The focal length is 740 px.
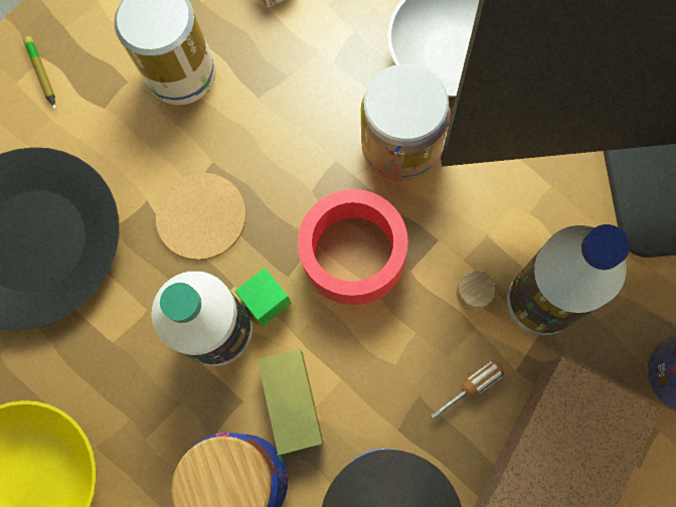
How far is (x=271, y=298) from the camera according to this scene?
0.69m

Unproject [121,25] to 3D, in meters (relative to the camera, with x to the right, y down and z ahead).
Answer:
(-0.199, -0.209, 0.680)

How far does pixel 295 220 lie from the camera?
2.430 ft

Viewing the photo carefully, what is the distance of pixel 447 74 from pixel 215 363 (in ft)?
1.24

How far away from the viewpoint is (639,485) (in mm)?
663

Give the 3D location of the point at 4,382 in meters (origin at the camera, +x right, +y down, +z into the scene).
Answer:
(-0.319, 0.124, 0.712)

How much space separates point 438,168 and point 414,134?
0.10 meters

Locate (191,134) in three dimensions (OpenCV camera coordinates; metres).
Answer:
(-0.152, -0.124, 0.769)

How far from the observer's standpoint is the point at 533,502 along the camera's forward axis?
0.60m

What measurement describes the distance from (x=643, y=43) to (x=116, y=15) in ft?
1.52

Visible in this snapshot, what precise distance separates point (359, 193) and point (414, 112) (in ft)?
0.30

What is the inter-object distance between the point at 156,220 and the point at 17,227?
14.0cm

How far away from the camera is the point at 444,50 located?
77.7cm

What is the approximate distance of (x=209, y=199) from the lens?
0.75 meters

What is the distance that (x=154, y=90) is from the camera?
2.471ft

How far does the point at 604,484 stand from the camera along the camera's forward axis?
1.984ft

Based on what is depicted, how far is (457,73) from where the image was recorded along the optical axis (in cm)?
77.0

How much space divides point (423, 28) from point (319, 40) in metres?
0.11
